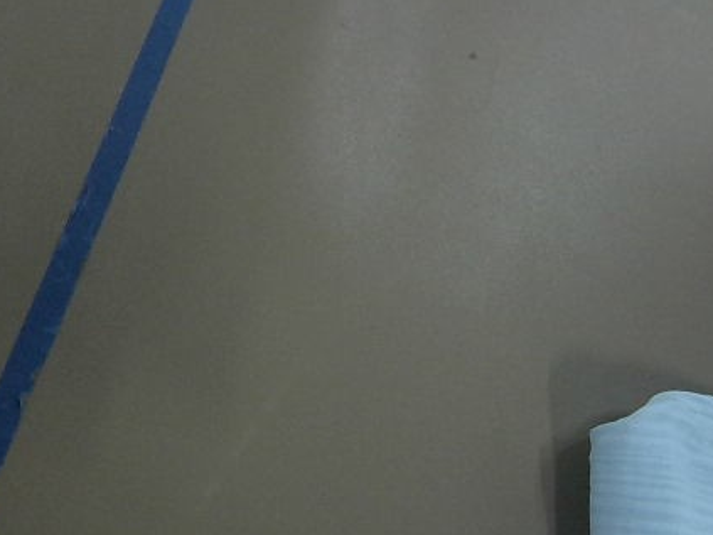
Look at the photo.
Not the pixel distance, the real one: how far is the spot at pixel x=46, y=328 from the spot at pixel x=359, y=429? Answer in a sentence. It comes to 10.8cm.
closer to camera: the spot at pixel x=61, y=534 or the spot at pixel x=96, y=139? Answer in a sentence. The closer one is the spot at pixel x=61, y=534.
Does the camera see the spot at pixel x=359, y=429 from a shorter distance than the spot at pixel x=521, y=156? Yes.
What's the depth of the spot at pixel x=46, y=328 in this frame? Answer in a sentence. Its depth is about 25.5cm.
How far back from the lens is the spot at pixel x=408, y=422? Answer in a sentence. I'd say 28.4cm.
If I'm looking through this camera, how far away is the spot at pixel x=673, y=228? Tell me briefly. Roughly 35.5cm from the viewpoint.
